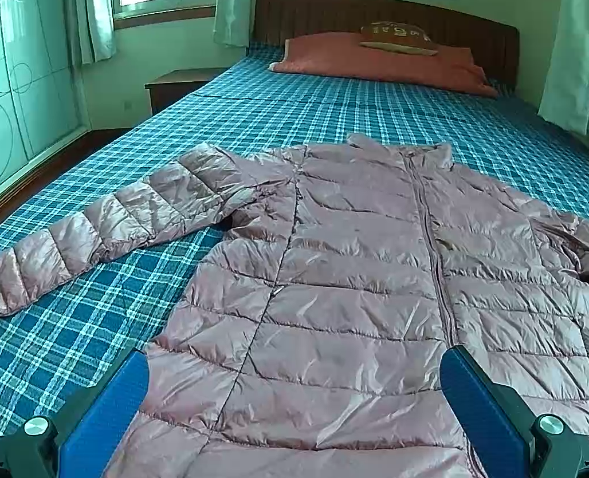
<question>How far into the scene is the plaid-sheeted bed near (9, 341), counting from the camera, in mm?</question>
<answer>268mm</answer>
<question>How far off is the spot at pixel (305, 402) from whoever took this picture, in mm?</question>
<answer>238mm</answer>
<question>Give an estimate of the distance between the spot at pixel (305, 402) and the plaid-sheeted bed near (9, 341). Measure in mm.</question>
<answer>310mm</answer>
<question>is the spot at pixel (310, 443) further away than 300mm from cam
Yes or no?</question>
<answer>No</answer>
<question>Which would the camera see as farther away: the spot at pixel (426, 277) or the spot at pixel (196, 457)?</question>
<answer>The spot at pixel (426, 277)</answer>
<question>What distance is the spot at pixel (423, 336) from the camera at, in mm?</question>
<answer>288mm</answer>
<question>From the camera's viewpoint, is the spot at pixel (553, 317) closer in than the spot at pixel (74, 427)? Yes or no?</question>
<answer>No</answer>
